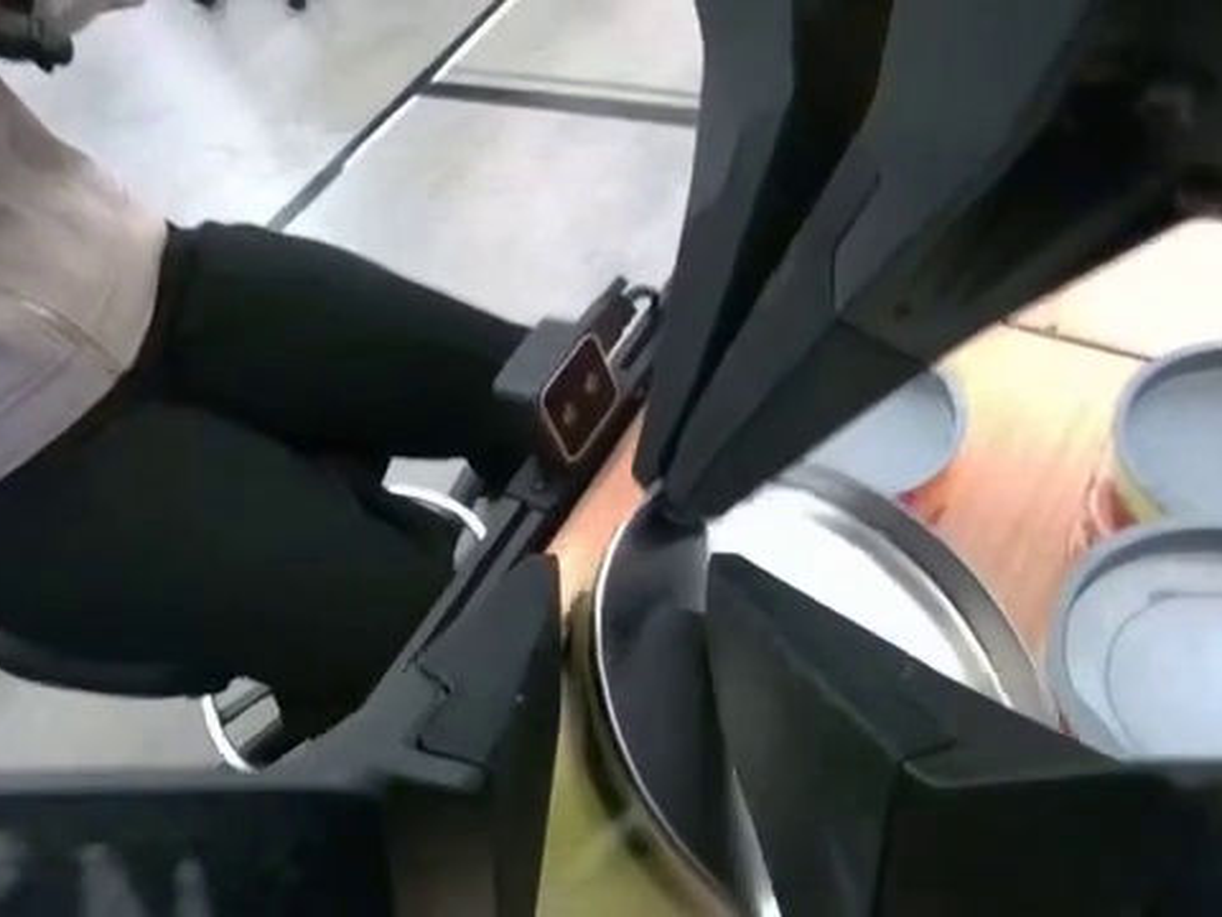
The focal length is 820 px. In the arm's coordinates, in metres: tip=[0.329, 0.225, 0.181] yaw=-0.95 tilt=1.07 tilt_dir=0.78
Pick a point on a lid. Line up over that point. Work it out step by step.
Lid: at (1218, 627)
Going straight down, the gripper lands at: (648, 595)
Gap right in the image ≈ 0.094 m
Gap up in the image ≈ 0.016 m, ignoring height (the point only appears below the landing spot because of the viewpoint)
Image right, in the arm's axes = (cos(yaw), sin(yaw)) = (cos(-0.95), sin(-0.95)) = (0.582, -0.813)
Image up, in the arm's axes = (-sin(yaw), cos(yaw)) = (0.813, 0.582)
Move = gap right × image right + gap up × image up = 0.094 × (0.582, -0.813) + 0.016 × (0.813, 0.582) = (0.068, -0.067) m
Target = tip + move = (0.329, 0.225) + (0.068, -0.067) = (0.397, 0.158) m
Length of the move = √(0.068² + (-0.067)²) = 0.095 m
Lined up already (within 0.02 m)? 0.095 ≥ 0.02, so no
